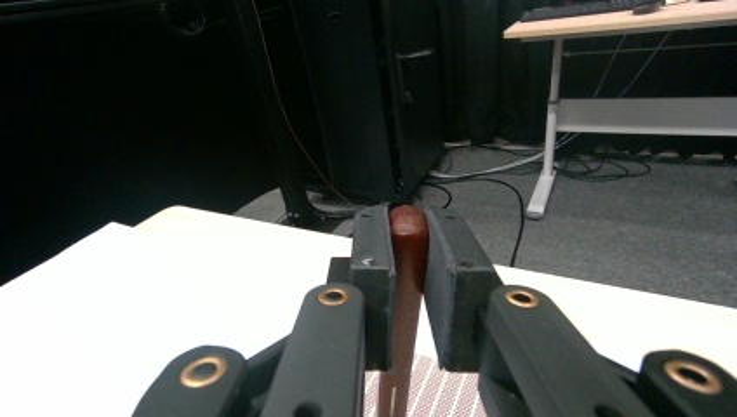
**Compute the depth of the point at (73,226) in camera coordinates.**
101.8 centimetres

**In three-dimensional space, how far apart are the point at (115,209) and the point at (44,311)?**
79.1 centimetres

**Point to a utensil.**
(409,252)

